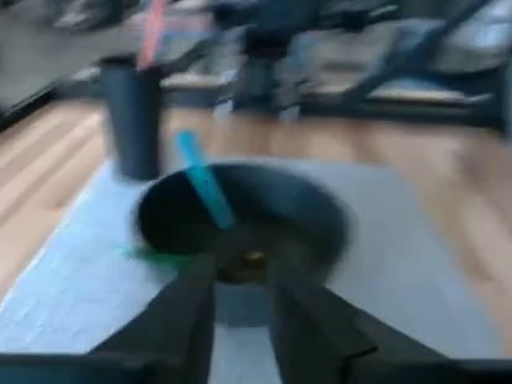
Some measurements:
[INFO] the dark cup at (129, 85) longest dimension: 13.6 centimeters
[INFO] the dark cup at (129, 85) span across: 5.1 centimeters
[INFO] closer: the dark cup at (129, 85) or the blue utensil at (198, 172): The blue utensil
